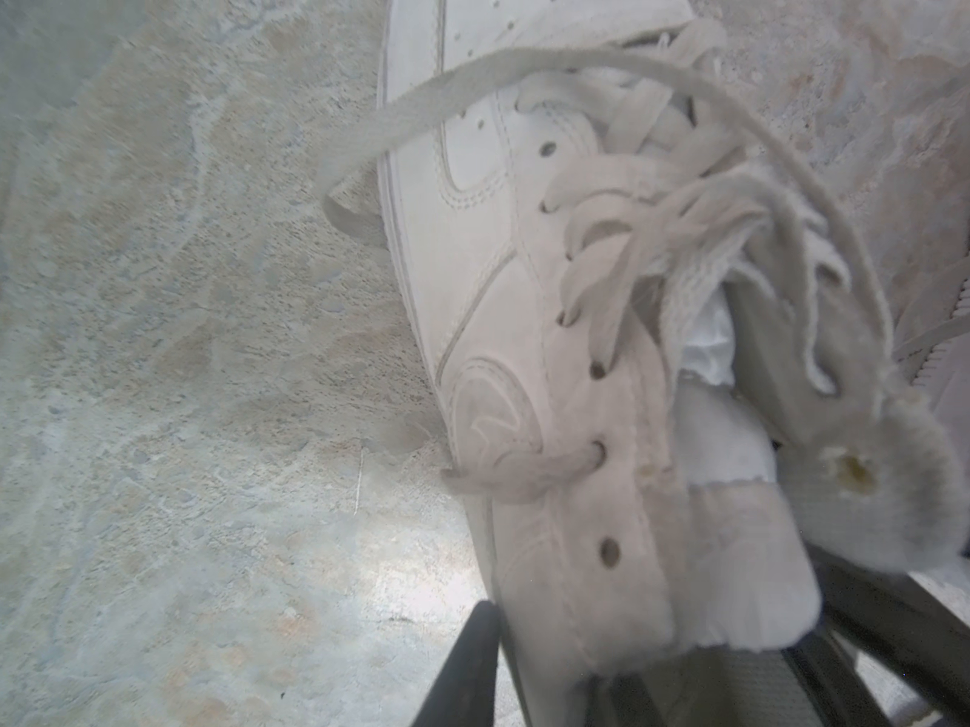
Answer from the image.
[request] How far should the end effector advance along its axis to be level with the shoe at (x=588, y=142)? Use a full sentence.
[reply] The gripper's remaining advance to be level with the shoe at (x=588, y=142) is 0.054 m.
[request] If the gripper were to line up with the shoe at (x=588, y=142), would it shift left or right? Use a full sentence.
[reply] Relative to my fingers, the shoe at (x=588, y=142) is on my right.
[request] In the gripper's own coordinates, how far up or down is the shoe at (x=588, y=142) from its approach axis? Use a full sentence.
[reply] The up/down offset of the shoe at (x=588, y=142) from the tool axis, in the tool frame, is 0.092 m up.
